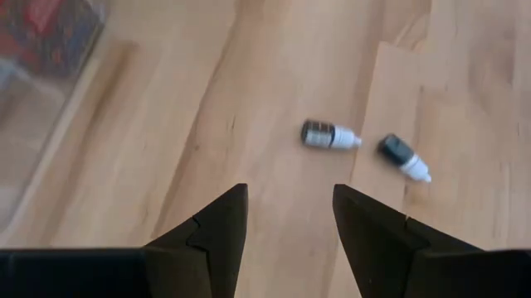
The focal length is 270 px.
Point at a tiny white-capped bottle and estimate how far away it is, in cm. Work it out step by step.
Position in the image: (323, 135)
Opposite edges: (301, 131), (361, 141)
Size in pixels = sqrt((361 - 301)^2 + (141 - 131)^2) = 61 px
True size: about 5.3 cm
Depth = focal length * true size / size in pixels = 270 * 5.3 / 61 = 23.5 cm
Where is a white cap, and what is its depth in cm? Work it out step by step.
Position in the image: (413, 168)
Opposite edges: (411, 178), (425, 164)
Size in pixels = sqrt((425 - 411)^2 + (178 - 164)^2) = 20 px
True size: about 1.6 cm
Depth = focal length * true size / size in pixels = 270 * 1.6 / 20 = 21.6 cm
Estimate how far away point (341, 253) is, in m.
0.213
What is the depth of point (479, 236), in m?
0.229
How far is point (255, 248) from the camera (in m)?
0.207
